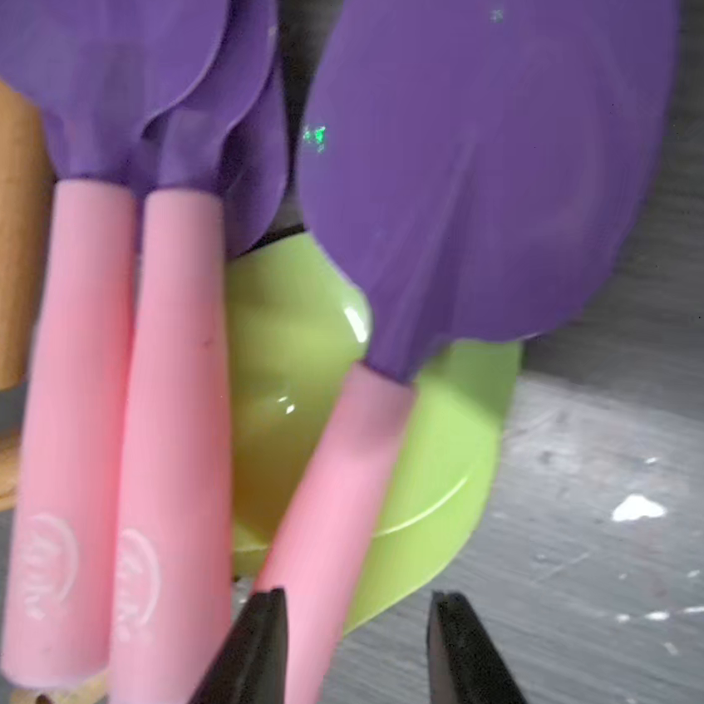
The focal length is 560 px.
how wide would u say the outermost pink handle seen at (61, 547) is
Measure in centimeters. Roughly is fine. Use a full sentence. The width across the outermost pink handle seen at (61, 547) works out to 2 cm.
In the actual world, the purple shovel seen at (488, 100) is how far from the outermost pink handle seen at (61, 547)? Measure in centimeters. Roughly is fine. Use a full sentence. The straight-line distance between the purple shovel seen at (488, 100) and the outermost pink handle seen at (61, 547) is 12 cm.
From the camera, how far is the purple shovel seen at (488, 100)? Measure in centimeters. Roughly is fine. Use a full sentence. Seen from the camera, the purple shovel seen at (488, 100) lies at a depth of 11 cm.
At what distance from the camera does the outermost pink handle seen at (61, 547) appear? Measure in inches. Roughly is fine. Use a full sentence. The outermost pink handle seen at (61, 547) appears at a camera distance of 5 in.
